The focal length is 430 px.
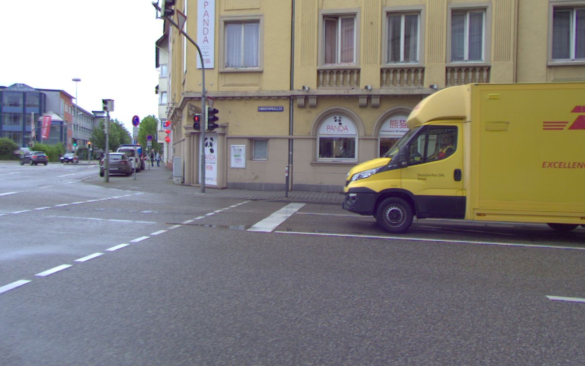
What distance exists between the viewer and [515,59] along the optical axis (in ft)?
51.8

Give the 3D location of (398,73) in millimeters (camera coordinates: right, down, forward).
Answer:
(3911, -3910, 16281)

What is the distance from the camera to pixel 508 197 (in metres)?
8.32

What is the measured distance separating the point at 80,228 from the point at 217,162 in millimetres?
9655

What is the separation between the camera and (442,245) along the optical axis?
7675mm

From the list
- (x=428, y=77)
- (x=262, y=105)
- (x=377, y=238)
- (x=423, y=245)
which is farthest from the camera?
(x=262, y=105)

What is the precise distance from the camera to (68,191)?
14.5 m

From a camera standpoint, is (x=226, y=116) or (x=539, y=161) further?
(x=226, y=116)

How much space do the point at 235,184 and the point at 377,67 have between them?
275 inches

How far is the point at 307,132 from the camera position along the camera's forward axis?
16883 mm

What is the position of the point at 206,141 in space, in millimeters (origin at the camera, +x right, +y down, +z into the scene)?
(-3751, -1728, 18558)

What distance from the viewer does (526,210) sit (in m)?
8.30

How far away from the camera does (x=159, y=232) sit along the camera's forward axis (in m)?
7.85

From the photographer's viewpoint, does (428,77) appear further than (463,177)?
Yes

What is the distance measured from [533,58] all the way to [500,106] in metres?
9.26

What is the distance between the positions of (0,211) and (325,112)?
37.2ft

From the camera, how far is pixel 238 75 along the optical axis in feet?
55.9

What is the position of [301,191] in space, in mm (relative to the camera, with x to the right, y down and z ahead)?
(296, 292, 16282)

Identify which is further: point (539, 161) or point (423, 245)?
point (539, 161)

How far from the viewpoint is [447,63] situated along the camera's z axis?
1589 centimetres

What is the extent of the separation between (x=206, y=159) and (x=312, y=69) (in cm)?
595

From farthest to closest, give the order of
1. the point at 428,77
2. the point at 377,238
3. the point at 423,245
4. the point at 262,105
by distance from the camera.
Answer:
the point at 262,105 > the point at 428,77 > the point at 377,238 > the point at 423,245

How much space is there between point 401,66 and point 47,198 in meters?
12.7
